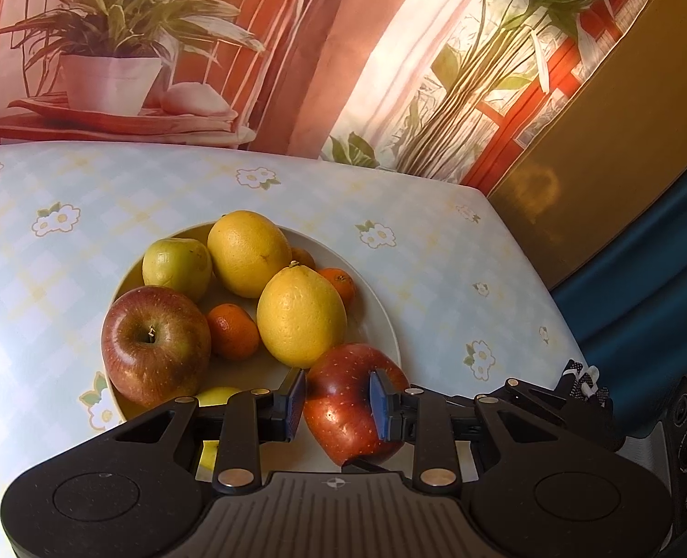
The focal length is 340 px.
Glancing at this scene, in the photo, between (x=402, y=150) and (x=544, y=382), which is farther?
(x=402, y=150)

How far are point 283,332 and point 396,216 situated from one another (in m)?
0.229

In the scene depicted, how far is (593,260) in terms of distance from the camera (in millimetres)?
621

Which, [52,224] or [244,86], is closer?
[52,224]

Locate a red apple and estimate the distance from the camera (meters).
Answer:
(349, 405), 0.129 meters

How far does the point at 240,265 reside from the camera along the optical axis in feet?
0.635

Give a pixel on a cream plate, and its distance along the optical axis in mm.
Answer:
[380, 306], 238 mm

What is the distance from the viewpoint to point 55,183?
0.208 m

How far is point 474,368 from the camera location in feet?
0.906

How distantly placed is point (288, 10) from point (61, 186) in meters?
0.282

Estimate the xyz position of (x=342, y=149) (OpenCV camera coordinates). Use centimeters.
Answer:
(-0.1, -19.2, 48.5)

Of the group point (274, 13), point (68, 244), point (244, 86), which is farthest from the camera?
point (244, 86)

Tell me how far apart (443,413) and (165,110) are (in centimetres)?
41.6

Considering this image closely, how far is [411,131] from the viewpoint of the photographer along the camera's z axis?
0.480m

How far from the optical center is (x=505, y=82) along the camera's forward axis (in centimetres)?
41.5

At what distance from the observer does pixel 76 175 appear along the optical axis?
222mm

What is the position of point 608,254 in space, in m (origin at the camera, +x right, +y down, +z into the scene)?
(0.578, -0.062, 0.580)

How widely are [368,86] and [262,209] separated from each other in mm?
245

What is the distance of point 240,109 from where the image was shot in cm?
37.1
